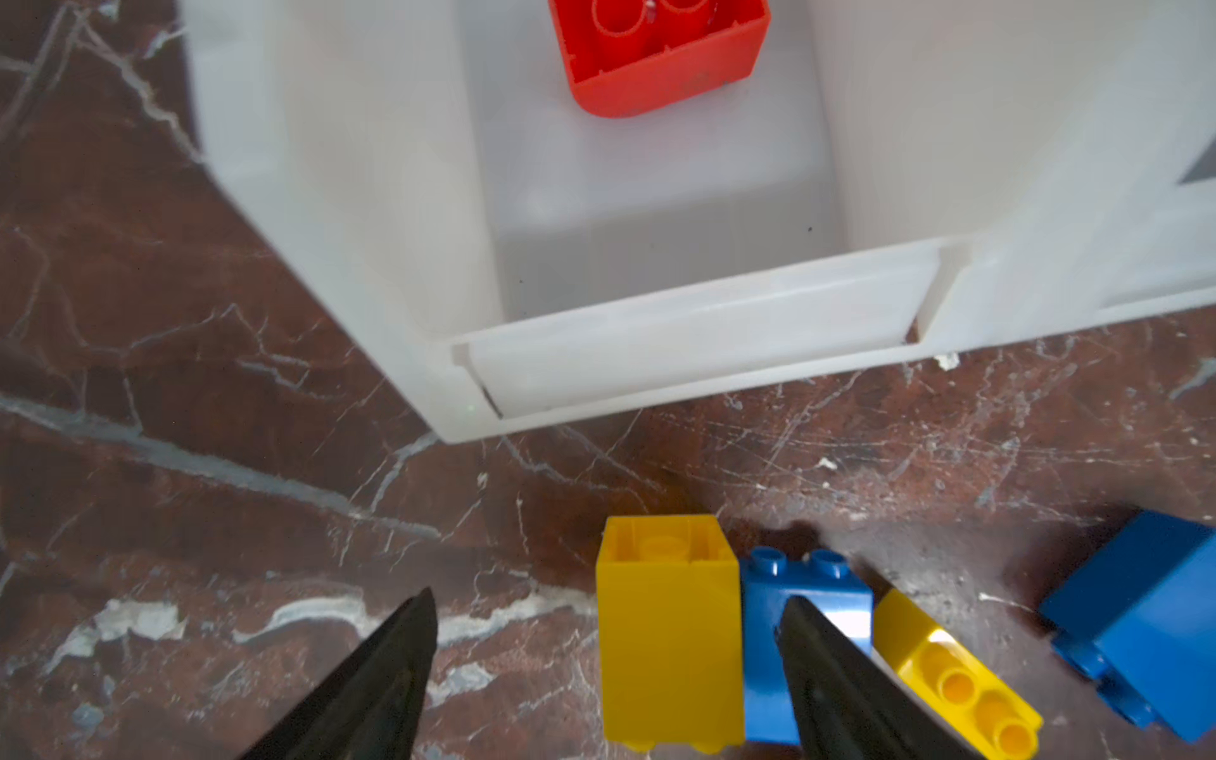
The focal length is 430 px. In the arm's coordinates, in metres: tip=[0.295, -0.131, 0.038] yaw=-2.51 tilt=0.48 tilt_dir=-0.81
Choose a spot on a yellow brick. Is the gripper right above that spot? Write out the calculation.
Yellow brick: pixel (668, 631)
Where the gripper would land: (605, 615)
Error right in the picture ~ 0.014 m
Error up in the picture ~ -0.003 m
Picture right, in the arm's axes = (cos(yaw), sin(yaw)) = (cos(-2.51), sin(-2.51)) = (-0.807, -0.590)
Picture up, in the arm's axes = (-sin(yaw), cos(yaw)) = (0.590, -0.807)
Move = error right * picture right + error up * picture up = 0.014 * (-0.807, -0.590) + (-0.003) * (0.590, -0.807) = (-0.013, -0.006) m
New position = tip + move = (0.295, -0.131) + (-0.013, -0.006) = (0.282, -0.137) m
Length of the move = sqrt((-0.013)**2 + (-0.006)**2) = 0.014 m
Lined up (within 0.02 m)? 0.014 < 0.02, so yes
